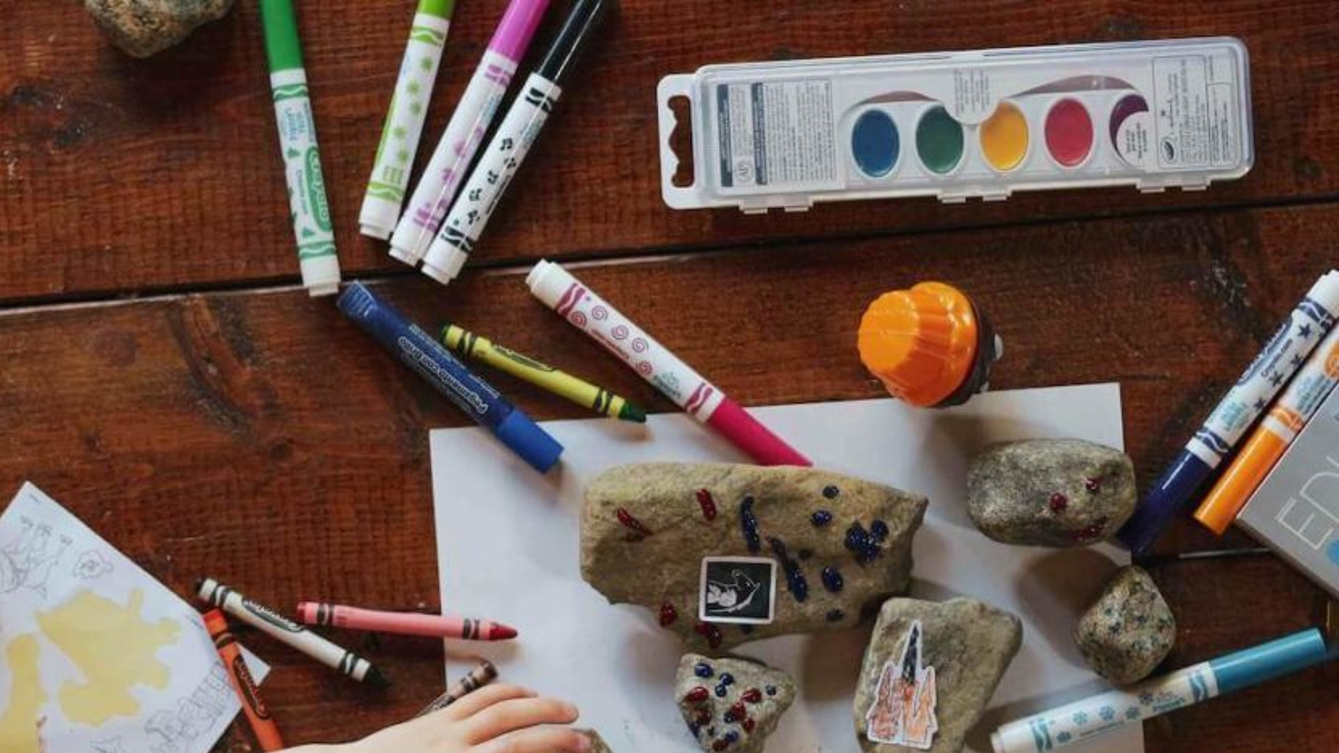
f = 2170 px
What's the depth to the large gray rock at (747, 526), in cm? approximately 86.1cm
